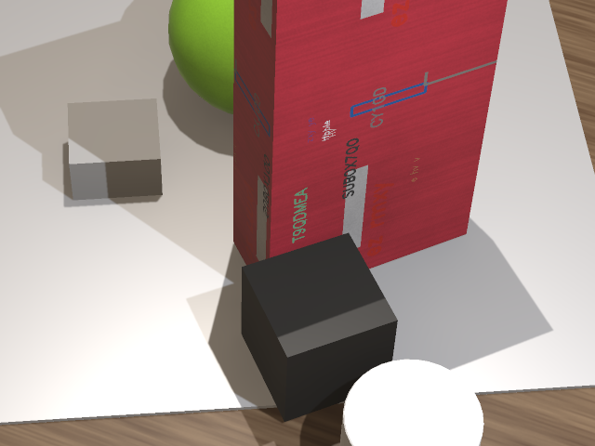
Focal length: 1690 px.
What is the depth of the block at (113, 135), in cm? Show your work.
True size ≈ 3.9 cm
Opposite edges: (111, 101), (117, 197)
Apparent size = √((117 - 111)² + (197 - 101)²) = 96 px
Depth = focal length · true size / apparent size = 1690 · 3.9 / 96 = 68.7 cm
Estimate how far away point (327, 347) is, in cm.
59.5
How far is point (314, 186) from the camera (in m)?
0.609
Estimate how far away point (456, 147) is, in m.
0.630
